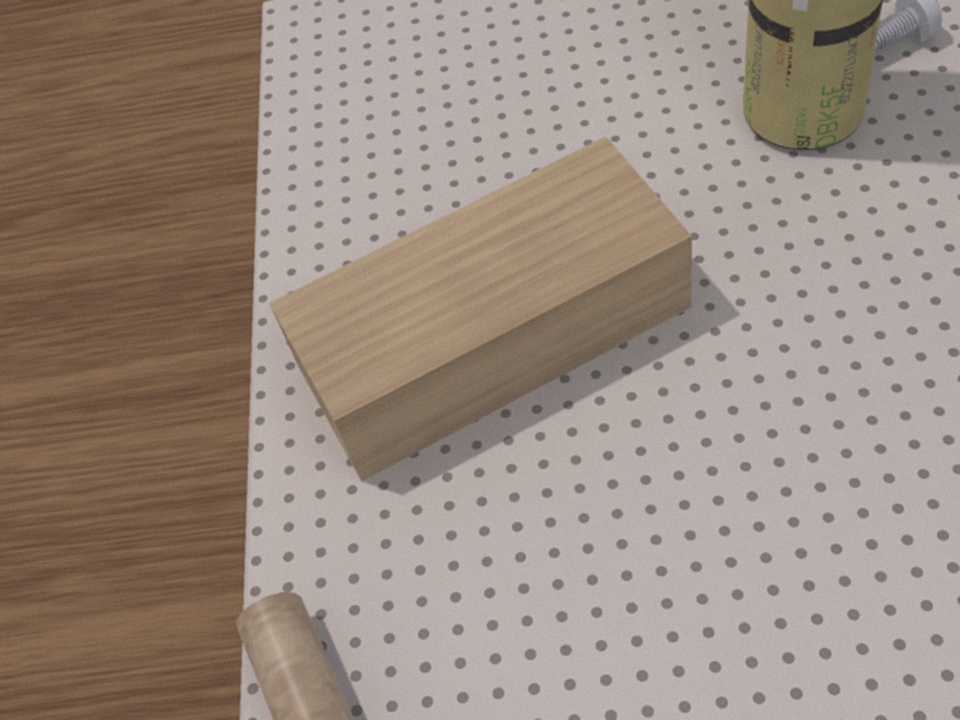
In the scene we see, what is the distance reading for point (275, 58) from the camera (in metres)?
0.635

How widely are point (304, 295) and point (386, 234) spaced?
0.083 metres

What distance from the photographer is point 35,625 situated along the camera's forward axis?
1287mm

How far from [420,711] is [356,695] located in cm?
2.4

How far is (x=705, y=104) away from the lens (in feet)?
1.898

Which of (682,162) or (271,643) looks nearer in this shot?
(271,643)

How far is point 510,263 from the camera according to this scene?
484 millimetres

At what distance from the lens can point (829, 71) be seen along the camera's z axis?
0.512 metres

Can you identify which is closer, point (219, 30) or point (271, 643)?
point (271, 643)

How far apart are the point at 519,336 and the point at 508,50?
0.202m

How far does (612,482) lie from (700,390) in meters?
0.053

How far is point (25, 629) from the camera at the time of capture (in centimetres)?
128.6

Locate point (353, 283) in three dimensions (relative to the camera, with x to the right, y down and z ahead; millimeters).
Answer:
(-49, -30, 489)

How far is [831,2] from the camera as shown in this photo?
0.482 meters

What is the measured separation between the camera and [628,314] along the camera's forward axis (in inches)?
19.60

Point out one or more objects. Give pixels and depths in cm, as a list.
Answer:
- block (487, 304): 47.4 cm

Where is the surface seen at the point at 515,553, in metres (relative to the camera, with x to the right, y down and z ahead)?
(0.013, 0.071, 0.467)
